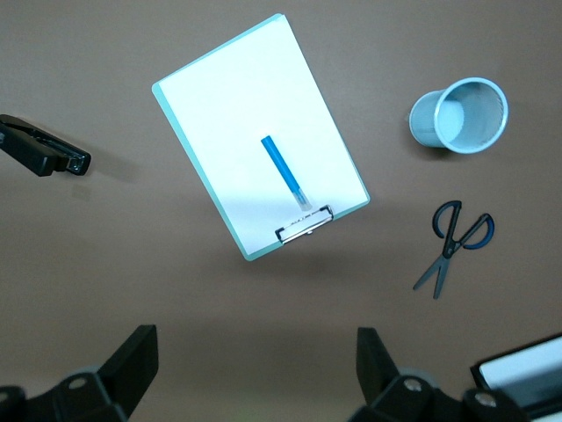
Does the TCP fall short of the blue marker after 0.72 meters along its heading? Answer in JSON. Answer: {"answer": false}
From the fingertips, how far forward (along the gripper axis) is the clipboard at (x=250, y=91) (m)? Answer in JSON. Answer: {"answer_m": 0.367}
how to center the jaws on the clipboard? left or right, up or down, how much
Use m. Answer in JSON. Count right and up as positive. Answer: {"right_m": -0.034, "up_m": 0.198}
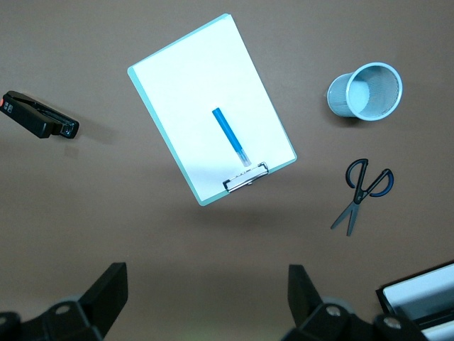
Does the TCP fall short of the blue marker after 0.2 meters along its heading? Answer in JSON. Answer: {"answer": true}
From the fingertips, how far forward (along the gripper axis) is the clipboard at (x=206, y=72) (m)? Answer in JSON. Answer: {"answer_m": 0.388}
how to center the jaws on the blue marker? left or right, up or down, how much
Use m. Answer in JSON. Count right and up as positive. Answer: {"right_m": 0.001, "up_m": 0.115}
